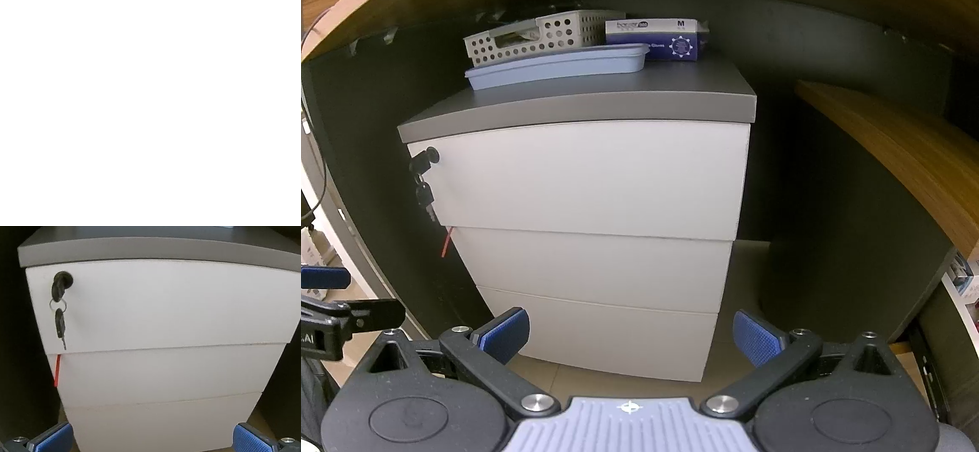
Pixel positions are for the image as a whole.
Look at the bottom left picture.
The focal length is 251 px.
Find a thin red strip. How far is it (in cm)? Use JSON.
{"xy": [57, 371], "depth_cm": 33.0}
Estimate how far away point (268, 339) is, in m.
0.373
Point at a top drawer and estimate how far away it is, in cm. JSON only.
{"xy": [174, 301], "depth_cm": 30.3}
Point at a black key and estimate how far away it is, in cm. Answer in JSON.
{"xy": [61, 283], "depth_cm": 24.2}
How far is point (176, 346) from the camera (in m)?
0.356
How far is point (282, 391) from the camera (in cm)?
64.5
